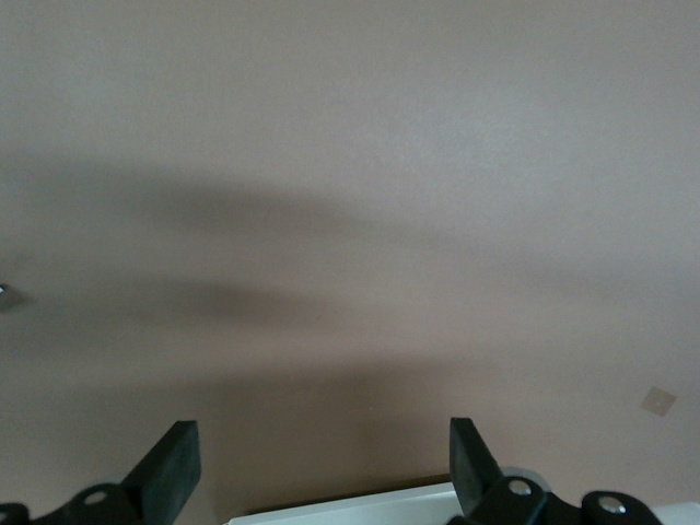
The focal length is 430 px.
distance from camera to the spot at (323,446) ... 376 millimetres
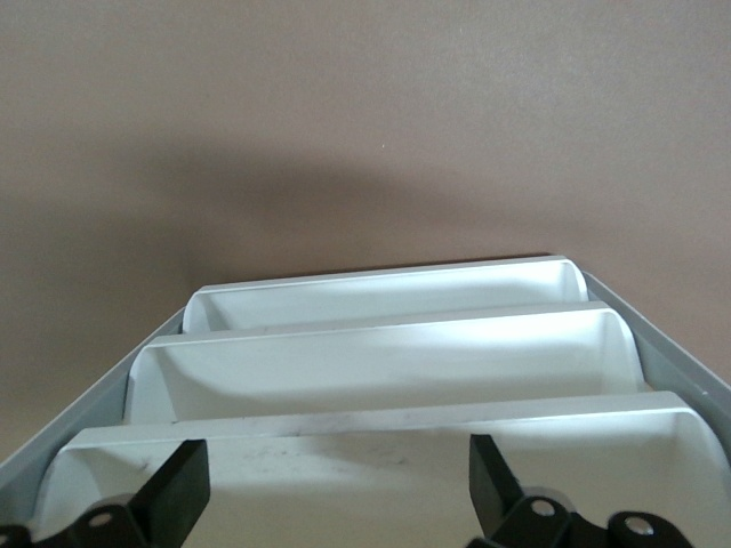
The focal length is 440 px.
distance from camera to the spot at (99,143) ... 288 millimetres
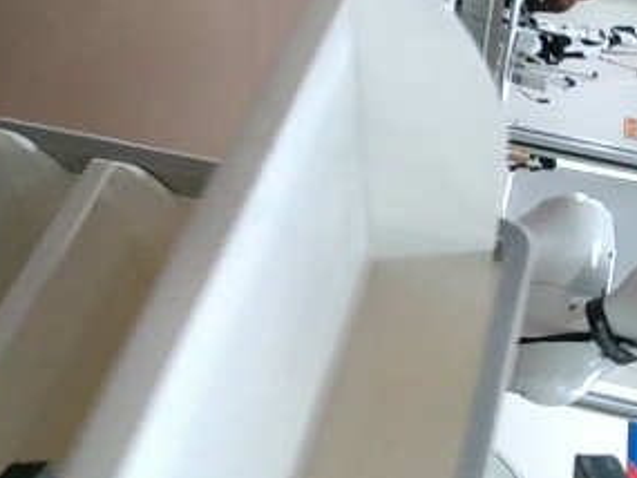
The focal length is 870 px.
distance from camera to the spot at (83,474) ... 188 millimetres
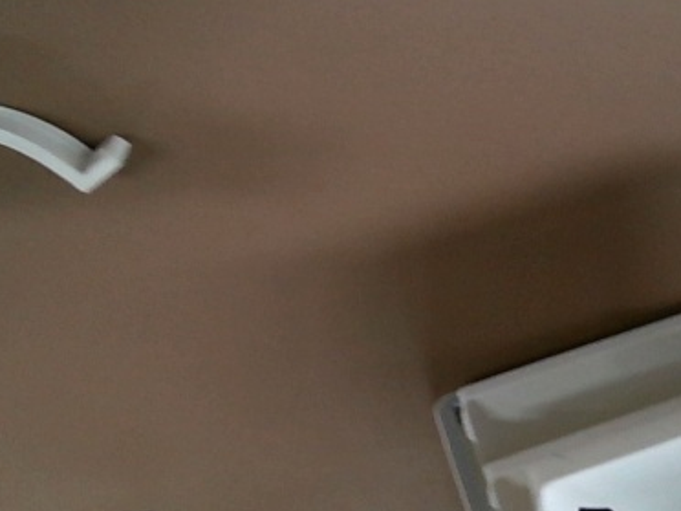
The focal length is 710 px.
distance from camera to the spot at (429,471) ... 535 millimetres
